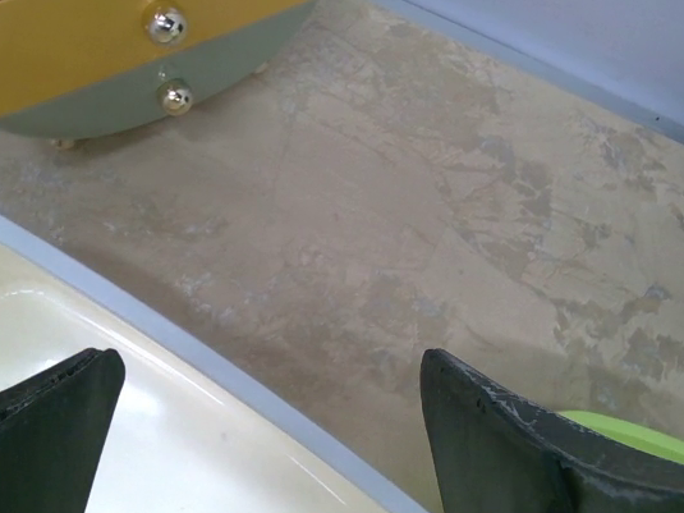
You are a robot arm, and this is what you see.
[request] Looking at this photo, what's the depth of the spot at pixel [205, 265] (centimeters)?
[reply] 39.4 centimeters
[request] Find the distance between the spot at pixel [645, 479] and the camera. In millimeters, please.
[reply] 68 millimeters
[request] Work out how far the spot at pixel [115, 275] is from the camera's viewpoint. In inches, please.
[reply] 14.9 inches
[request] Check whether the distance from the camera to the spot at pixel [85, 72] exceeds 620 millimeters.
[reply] no
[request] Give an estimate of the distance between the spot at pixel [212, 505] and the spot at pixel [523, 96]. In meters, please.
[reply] 0.410 meters
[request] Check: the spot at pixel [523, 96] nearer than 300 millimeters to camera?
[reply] no
